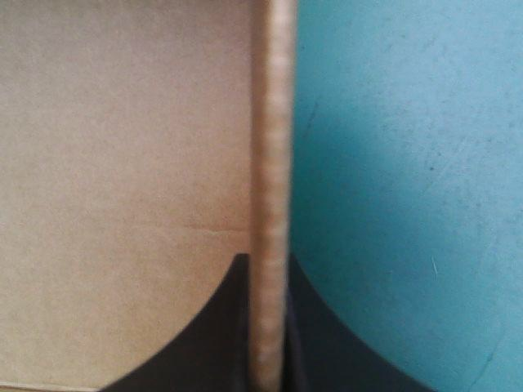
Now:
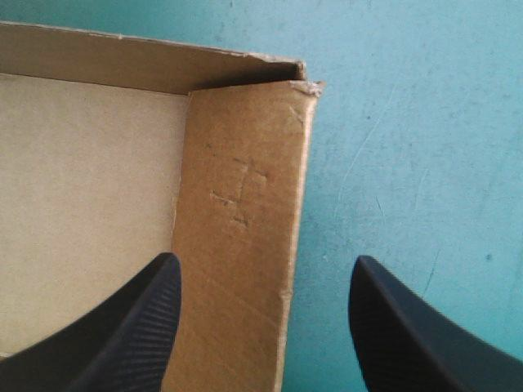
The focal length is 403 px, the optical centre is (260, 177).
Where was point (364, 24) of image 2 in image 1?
[437, 71]
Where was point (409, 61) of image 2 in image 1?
[487, 112]
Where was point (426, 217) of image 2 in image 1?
[490, 290]
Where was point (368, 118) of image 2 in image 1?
[431, 169]
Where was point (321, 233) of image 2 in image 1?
[363, 283]
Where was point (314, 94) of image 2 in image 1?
moved
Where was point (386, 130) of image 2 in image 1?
[451, 184]
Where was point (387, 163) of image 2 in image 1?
[448, 221]
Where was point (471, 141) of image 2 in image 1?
out of view
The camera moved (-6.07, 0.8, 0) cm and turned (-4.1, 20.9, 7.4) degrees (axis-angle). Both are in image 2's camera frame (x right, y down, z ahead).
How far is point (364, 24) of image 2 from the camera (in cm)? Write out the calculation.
Same point in image 1: (437, 71)
Lens distortion: small
With the camera's turn undone = (437, 71) rotated by (4.1, -20.9, -7.4) degrees = (266, 37)
Shift in x = 266 - 364 = -98 px
Pixels from centre = 266 - 260 = 6 px
Depth = (focal length * move right - pixels from centre * move ahead) / shift = (403 * (-6.07) - 6 * 0) / (-98) = (-2446.21 - 0) / (-98) = -2446.21 / (-98) = 25.0 cm
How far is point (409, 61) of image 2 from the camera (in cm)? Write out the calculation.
Same point in image 1: (487, 112)
Lens distortion: small
With the camera's turn undone = (487, 112) rotated by (4.1, -20.9, -7.4) degrees = (312, 74)
Shift in x = 312 - 409 = -97 px
Pixels from centre = 312 - 260 = 52 px
Depth = (focal length * move right - pixels from centre * move ahead) / shift = (403 * (-6.07) - 52 * 0) / (-97) = (-2446.21 - 0) / (-97) = -2446.21 / (-97) = 25.2 cm
